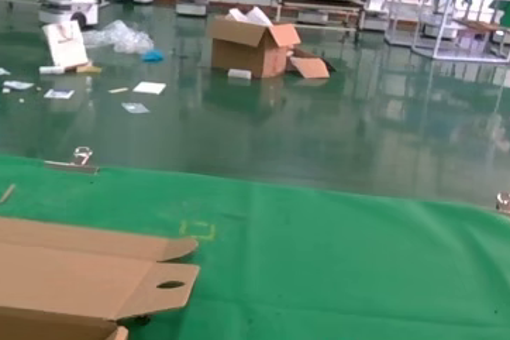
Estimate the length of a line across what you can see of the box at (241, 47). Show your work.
Real size ≈ 56.7 cm
Edges: (213, 44), (287, 52)
Size in pixels = √((287 − 213)² + (52 − 44)²) = 74 px
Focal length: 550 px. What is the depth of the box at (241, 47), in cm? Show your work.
Distance = focal length × real size / size in pixels = 550 × 56.7 / 74 = 421.4 cm
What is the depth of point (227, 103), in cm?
372.8
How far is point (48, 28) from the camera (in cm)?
368.5
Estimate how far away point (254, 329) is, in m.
0.473
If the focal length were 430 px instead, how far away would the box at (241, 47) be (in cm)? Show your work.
Distance = focal length × real size / size in pixels = 430 × 56.7 / 74 = 329.5 cm
